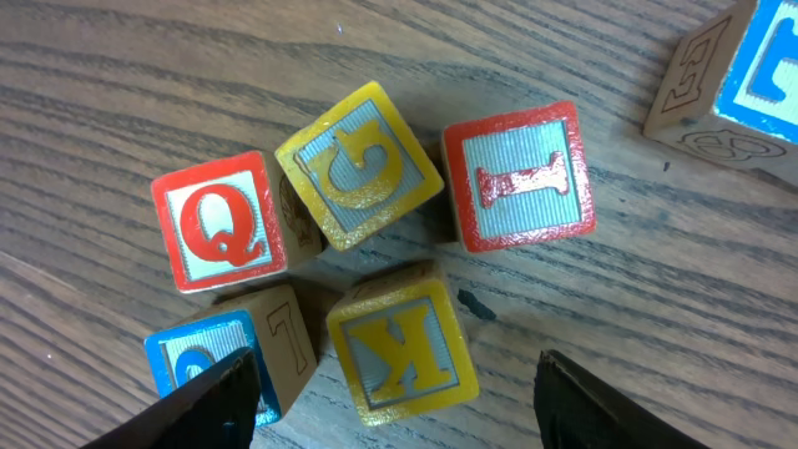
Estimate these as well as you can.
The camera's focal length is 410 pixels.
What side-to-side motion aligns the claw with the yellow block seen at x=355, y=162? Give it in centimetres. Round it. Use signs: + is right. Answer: -1
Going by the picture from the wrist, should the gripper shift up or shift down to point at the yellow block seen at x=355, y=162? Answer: up
